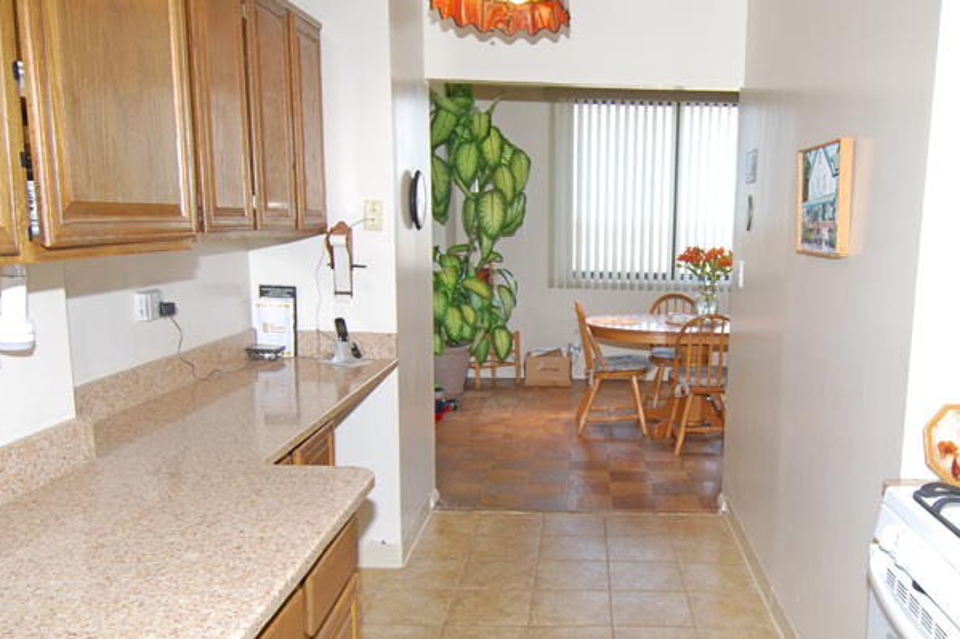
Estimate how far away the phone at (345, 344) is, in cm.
338.2
